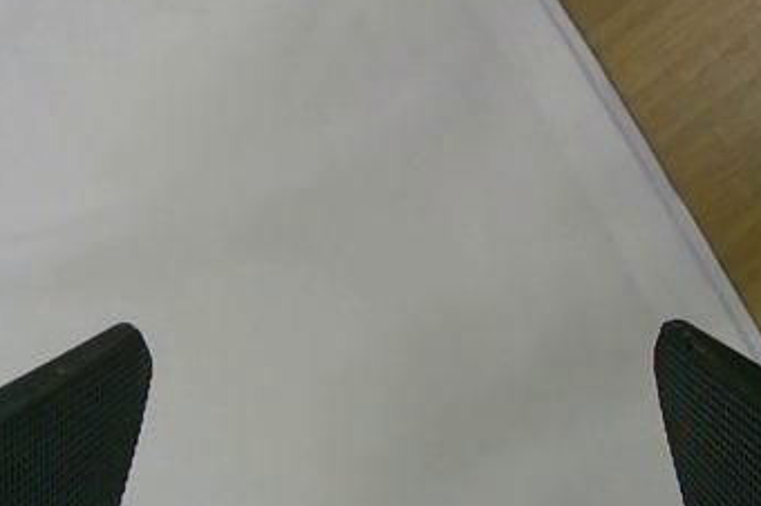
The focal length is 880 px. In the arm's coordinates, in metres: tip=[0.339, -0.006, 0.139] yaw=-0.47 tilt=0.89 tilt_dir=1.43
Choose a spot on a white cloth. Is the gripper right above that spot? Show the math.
White cloth: at (153, 23)
Going straight down, the gripper lands at: (567, 274)
Error right in the picture ≈ -0.147 m
Error up in the picture ≈ 0.086 m
Picture right, in the arm's axes = (cos(yaw), sin(yaw)) = (cos(-0.47), sin(-0.47)) = (0.892, -0.453)
Picture up, in the arm's axes = (-sin(yaw), cos(yaw)) = (0.453, 0.892)
Move = error right × picture right + error up × picture up = -0.147 × (0.892, -0.453) + 0.086 × (0.453, 0.892) = (-0.092, 0.143) m
Goal = tip + move = (0.339, -0.006) + (-0.092, 0.143) = (0.247, 0.137) m
Distance to move = √((-0.092)² + 0.143²) = 0.170 m
Lined up (within 0.02 m)? 0.170 ≥ 0.02, so no
